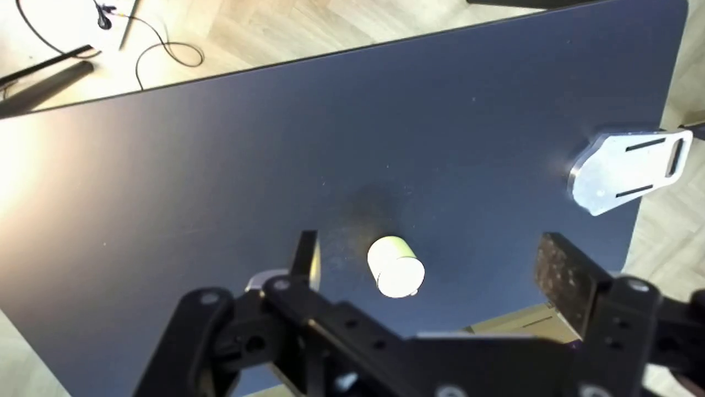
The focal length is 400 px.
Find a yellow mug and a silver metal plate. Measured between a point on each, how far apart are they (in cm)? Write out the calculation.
Yellow mug: pixel (394, 267), depth ≈ 73.2 cm
Silver metal plate: pixel (622, 171), depth ≈ 87.3 cm
Offset across the image ≈ 53.9 cm
Depth offset = 87.3 - 73.2 = 14.1 cm
Distance = √(offset across the image² + depth offset²) = √(53.9² + 14.1²) = 55.7 cm
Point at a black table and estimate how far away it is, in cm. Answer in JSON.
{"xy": [220, 166], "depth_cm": 65.8}
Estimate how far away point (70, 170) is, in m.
0.60
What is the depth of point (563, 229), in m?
0.93
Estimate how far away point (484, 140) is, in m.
0.77
